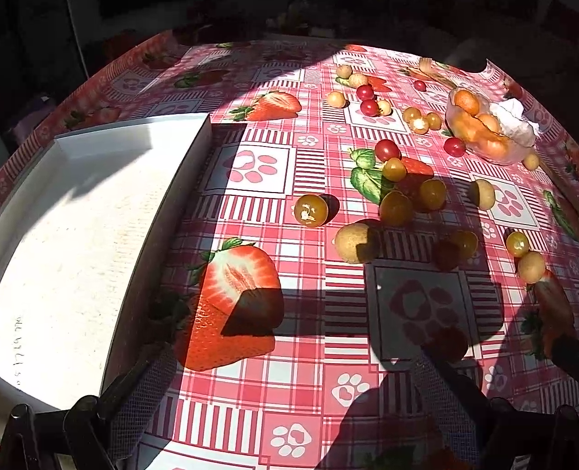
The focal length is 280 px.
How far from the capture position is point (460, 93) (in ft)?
0.909

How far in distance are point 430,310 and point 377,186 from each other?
0.112m

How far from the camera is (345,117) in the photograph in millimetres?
299

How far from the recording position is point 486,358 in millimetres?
134

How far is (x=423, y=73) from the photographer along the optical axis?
1.532ft

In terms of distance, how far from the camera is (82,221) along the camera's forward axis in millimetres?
195

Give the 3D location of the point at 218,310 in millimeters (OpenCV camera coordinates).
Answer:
(-41, 44, 156)

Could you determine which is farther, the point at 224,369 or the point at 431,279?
the point at 431,279

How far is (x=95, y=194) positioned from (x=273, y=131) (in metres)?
0.186

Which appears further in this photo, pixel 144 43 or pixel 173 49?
pixel 173 49

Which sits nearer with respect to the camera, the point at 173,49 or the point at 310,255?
the point at 310,255

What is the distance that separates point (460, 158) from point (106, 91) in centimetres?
51.7

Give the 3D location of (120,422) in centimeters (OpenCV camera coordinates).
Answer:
(-5.0, 5.3, 5.7)

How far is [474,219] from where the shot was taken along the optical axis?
20.7 cm

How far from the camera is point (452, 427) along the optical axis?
0.197ft

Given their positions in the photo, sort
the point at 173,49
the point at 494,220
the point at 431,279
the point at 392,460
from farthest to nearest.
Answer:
1. the point at 173,49
2. the point at 494,220
3. the point at 431,279
4. the point at 392,460

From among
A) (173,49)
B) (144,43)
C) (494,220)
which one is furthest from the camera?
(173,49)

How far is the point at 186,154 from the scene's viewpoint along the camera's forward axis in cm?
19.2

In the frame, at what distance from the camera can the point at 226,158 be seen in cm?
24.4

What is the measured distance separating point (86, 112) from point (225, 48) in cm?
34.7

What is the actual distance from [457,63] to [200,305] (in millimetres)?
1828

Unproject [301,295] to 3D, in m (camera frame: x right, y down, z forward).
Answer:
(0.007, 0.036, 0.164)

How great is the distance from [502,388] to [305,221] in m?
0.174
